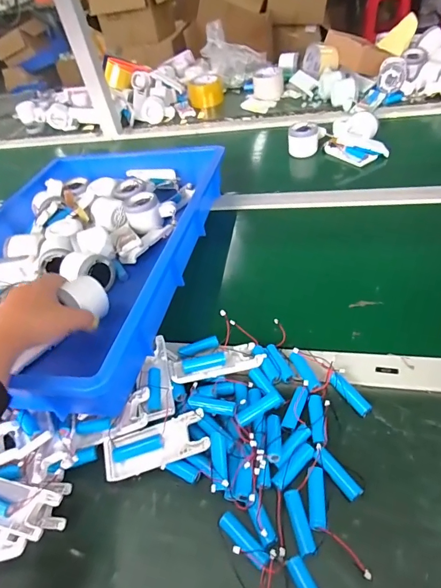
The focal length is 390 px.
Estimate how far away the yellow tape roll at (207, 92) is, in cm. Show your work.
Endpoints: (187, 92), (224, 92)
Actual size: about 10.2 cm
Size in the image = 224 - 187 = 37 px
Distance from the camera = focal length * actual size / size in the image = 390 * 10.2 / 37 = 107.5 cm
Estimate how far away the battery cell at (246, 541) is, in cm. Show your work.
Endpoints: (221, 516), (266, 566)
Actual size: about 5.7 cm
Size in the image = sqrt((266 - 221)^2 + (566 - 516)^2) = 67 px
Distance from the camera = focal length * actual size / size in the image = 390 * 5.7 / 67 = 33.2 cm
